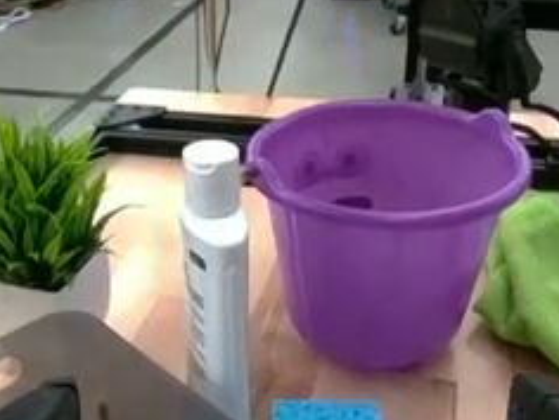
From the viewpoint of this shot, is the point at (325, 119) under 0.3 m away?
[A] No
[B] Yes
[A]
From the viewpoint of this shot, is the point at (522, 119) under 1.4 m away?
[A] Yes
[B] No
[A]
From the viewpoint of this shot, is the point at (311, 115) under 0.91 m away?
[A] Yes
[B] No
[A]
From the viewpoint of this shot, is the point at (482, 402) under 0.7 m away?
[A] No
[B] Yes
[B]
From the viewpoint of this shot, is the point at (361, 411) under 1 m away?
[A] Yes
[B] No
[A]
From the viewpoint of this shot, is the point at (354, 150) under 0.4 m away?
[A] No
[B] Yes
[A]
